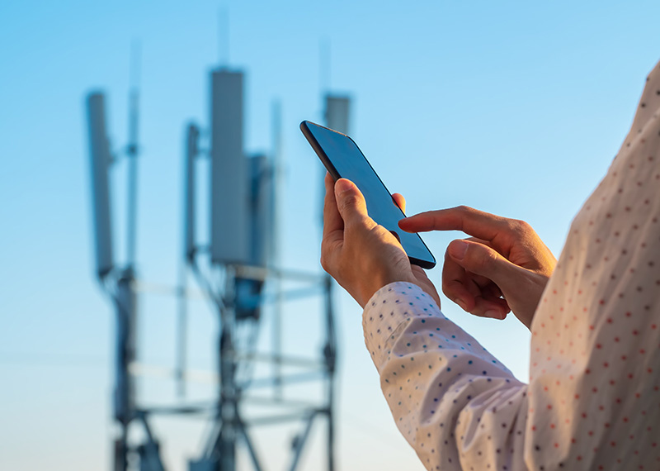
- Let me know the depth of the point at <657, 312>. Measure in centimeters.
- 56.8 cm.
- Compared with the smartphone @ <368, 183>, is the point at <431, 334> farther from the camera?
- No.
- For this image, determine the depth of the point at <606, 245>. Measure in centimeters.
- 57.8 cm.
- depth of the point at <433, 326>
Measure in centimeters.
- 65.8 cm.
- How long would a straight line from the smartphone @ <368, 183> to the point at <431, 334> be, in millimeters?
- 268 mm.
